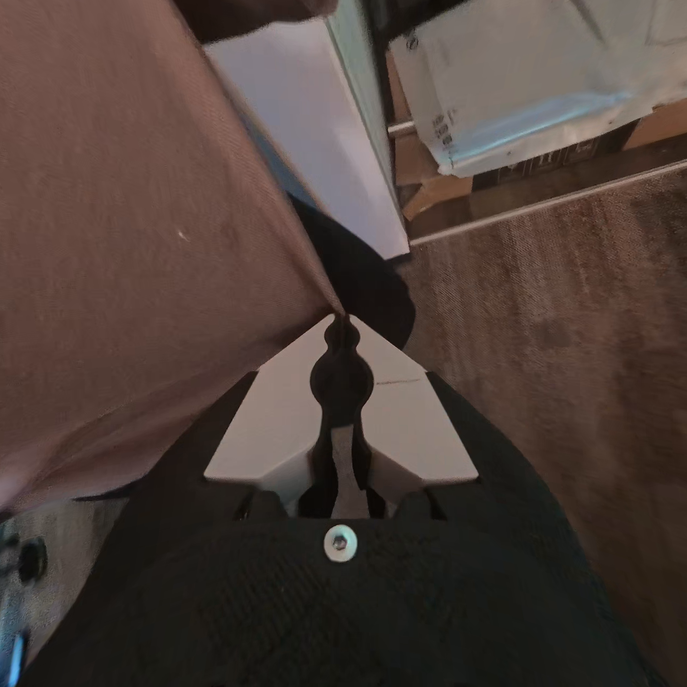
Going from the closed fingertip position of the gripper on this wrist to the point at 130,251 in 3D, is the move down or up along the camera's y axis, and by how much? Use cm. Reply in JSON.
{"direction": "up", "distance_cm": 2.2}

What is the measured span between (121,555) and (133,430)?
4.64 inches

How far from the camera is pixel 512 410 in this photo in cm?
89.2

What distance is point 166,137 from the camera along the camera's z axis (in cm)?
10.4

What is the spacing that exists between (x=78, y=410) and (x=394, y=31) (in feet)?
5.097

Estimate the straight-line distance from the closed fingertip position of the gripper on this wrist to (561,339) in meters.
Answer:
0.981

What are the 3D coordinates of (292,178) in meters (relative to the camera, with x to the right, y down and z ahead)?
(-0.118, -0.383, 0.668)

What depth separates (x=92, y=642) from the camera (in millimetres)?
41

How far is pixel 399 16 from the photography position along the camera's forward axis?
1.070m

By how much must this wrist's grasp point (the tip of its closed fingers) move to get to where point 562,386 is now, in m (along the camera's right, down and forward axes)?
(0.648, 0.142, 0.700)

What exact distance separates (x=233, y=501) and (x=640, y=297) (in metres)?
1.169

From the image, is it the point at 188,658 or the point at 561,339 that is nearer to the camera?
the point at 188,658

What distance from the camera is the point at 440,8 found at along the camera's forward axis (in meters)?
1.016

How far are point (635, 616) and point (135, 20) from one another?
1.280 meters

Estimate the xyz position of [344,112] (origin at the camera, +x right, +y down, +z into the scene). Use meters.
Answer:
(0.002, -0.436, 0.544)

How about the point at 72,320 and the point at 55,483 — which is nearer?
the point at 72,320

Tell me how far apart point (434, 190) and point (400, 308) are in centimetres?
93.3

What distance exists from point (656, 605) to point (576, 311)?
2.505 ft

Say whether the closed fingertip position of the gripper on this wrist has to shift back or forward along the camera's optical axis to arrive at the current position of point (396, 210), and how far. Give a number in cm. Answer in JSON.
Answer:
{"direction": "forward", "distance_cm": 73.7}

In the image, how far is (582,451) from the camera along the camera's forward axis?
0.812 m

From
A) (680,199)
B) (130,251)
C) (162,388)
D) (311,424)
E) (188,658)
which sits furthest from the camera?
(680,199)

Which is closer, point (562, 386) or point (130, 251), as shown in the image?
point (130, 251)

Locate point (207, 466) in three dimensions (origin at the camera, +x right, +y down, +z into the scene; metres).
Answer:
(-0.032, 0.029, 0.067)

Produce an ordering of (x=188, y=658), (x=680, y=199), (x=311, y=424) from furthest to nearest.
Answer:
1. (x=680, y=199)
2. (x=311, y=424)
3. (x=188, y=658)

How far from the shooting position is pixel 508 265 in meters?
0.968

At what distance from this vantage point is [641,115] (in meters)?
0.694

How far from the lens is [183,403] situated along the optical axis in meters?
0.151
